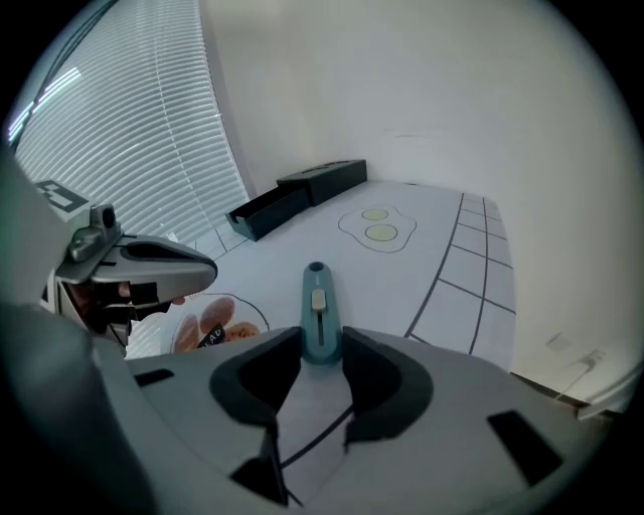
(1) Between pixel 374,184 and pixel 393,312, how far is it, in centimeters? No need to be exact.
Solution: About 38 cm
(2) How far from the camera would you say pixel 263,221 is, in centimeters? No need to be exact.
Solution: About 26 cm
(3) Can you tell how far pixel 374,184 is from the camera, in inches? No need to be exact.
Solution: About 15 in
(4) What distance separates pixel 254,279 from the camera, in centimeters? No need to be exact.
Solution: About 19 cm
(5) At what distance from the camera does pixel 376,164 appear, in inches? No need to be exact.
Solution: About 16 in
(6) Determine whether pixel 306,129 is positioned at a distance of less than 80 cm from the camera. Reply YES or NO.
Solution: YES
